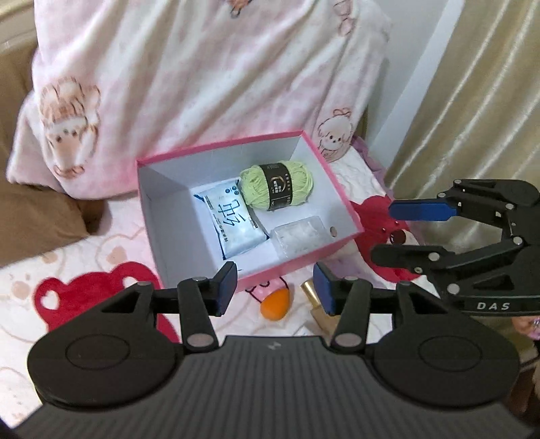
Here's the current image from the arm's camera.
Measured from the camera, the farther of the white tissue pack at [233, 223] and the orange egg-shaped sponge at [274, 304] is the white tissue pack.
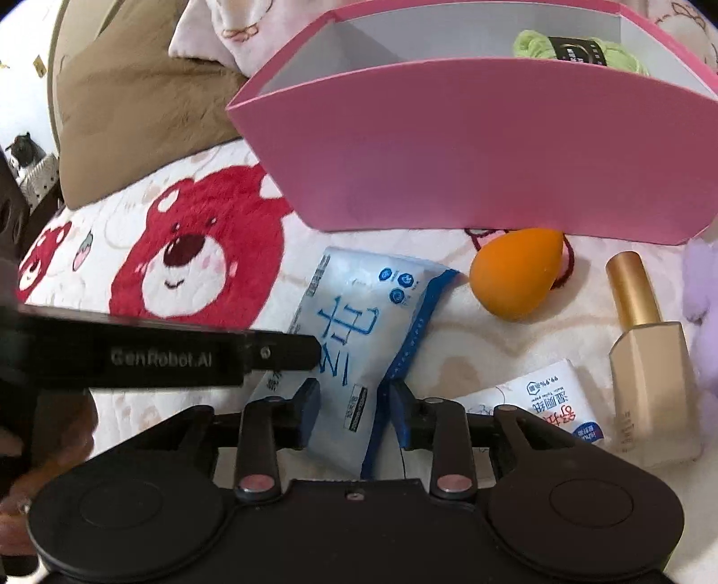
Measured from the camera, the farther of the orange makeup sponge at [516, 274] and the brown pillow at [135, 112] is the brown pillow.
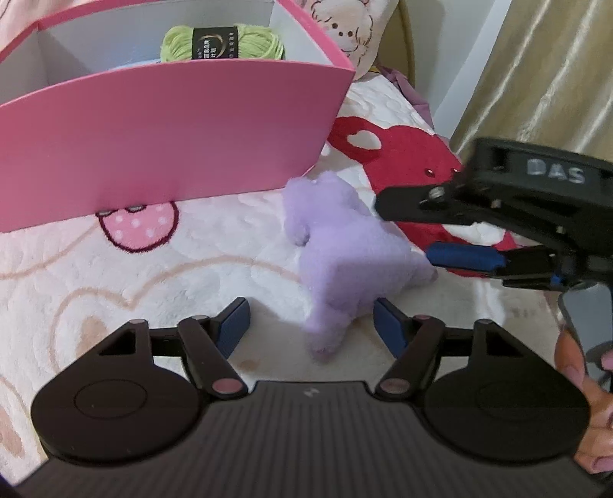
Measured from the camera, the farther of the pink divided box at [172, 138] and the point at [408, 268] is the point at [408, 268].
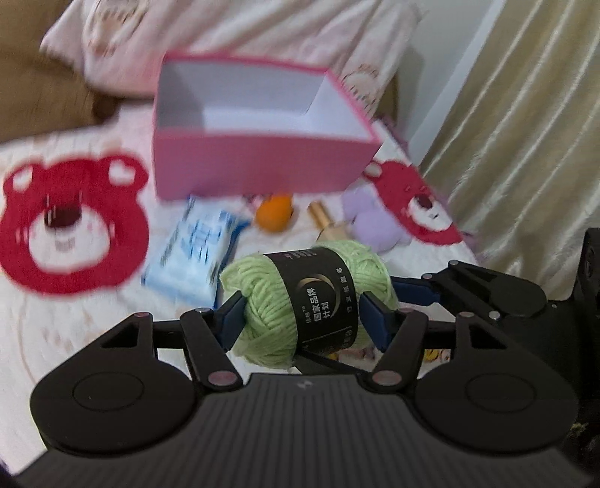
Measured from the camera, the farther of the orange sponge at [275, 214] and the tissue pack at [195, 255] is the orange sponge.
